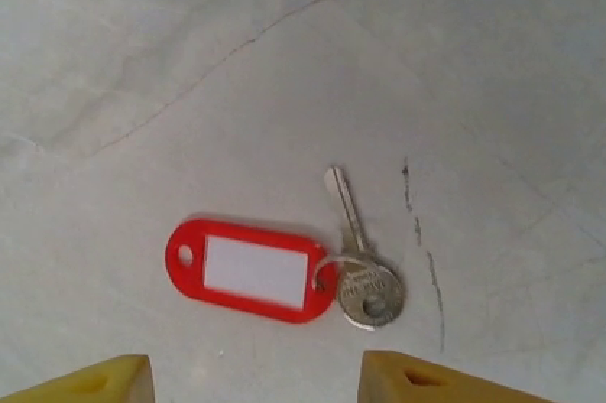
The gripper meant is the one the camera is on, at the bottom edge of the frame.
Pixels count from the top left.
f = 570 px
The metal key near [365, 282] lies to the gripper's right.
The remaining forward travel before the fingers are even with the white label near [252, 270] is 0.055 meters.
